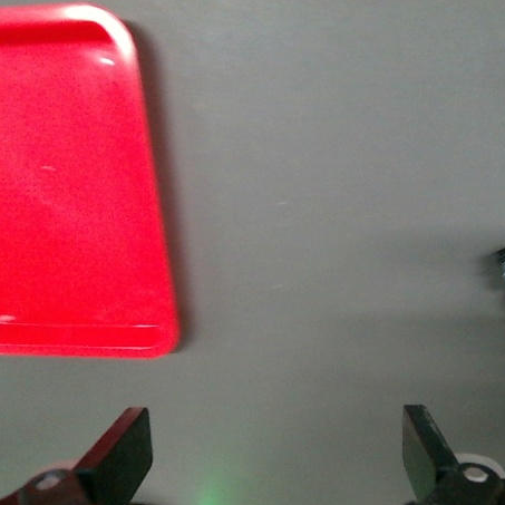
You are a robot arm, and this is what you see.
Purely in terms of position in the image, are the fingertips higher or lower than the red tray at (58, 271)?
lower

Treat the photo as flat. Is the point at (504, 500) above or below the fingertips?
below

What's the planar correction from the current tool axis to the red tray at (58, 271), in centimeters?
left by 25.9 centimeters; up by 3.5 centimeters

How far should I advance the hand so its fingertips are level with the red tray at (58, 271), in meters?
0.306 meters

